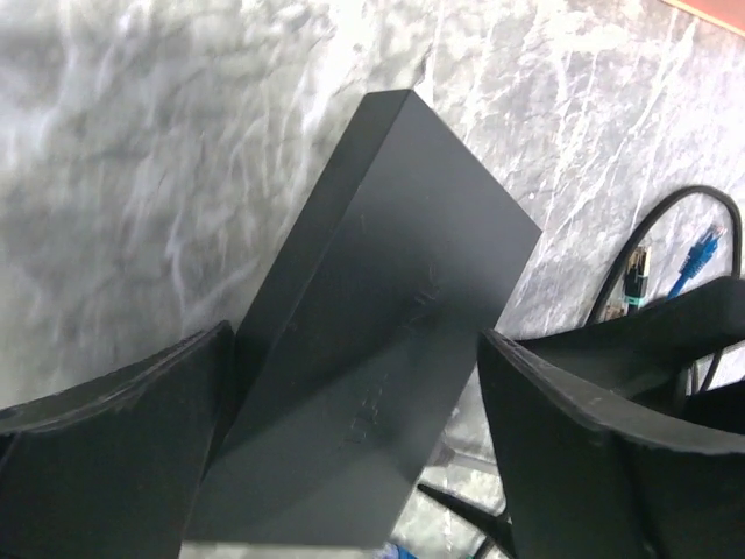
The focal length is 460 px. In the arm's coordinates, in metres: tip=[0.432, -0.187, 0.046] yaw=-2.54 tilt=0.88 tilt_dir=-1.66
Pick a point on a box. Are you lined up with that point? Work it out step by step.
Box: at (374, 304)
Where the gripper would land if it went straight down: (346, 333)
Error right in the picture ≈ 0.011 m
Error up in the picture ≈ 0.008 m
Picture right, in the arm's axes = (cos(yaw), sin(yaw)) = (cos(-2.54), sin(-2.54)) = (-0.824, -0.566)
Picture up, in the arm's axes = (-sin(yaw), cos(yaw)) = (0.566, -0.824)
Move = error right × picture right + error up × picture up = 0.011 × (-0.824, -0.566) + 0.008 × (0.566, -0.824) = (-0.005, -0.013) m
Target = tip + move = (0.432, -0.187) + (-0.005, -0.013) = (0.427, -0.200) m
Length of the move = √((-0.005)² + (-0.013)²) = 0.014 m
Lined up (within 0.02 m)? 0.014 < 0.02, so yes
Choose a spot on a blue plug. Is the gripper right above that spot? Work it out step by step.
Blue plug: at (699, 250)
Where the gripper would land if it went straight down: (346, 333)
Error right in the picture ≈ 0.320 m
Error up in the picture ≈ -0.004 m
Picture right, in the arm's axes = (cos(yaw), sin(yaw)) = (cos(-2.54), sin(-2.54)) = (-0.824, -0.566)
Picture up, in the arm's axes = (-sin(yaw), cos(yaw)) = (0.566, -0.824)
Move = error right × picture right + error up × picture up = 0.320 × (-0.824, -0.566) + (-0.004) × (0.566, -0.824) = (-0.266, -0.178) m
Target = tip + move = (0.432, -0.187) + (-0.266, -0.178) = (0.166, -0.365) m
Length of the move = √((-0.266)² + (-0.178)²) = 0.320 m
Lined up (within 0.02 m)? 0.320 ≥ 0.02, so no
